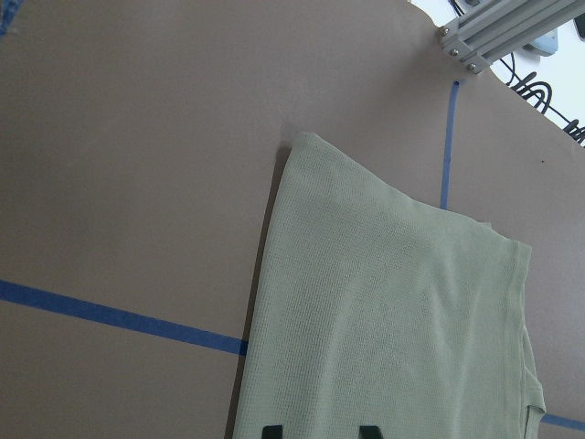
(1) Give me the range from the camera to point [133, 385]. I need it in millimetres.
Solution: 254mm or so.
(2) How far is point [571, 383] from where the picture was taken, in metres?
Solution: Estimated at 0.500m.
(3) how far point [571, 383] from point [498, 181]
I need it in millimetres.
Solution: Best guess: 254mm.
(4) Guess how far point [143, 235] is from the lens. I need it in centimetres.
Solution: Looks like 27.5cm.
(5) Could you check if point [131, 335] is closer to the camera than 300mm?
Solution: yes
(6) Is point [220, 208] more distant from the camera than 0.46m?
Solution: no
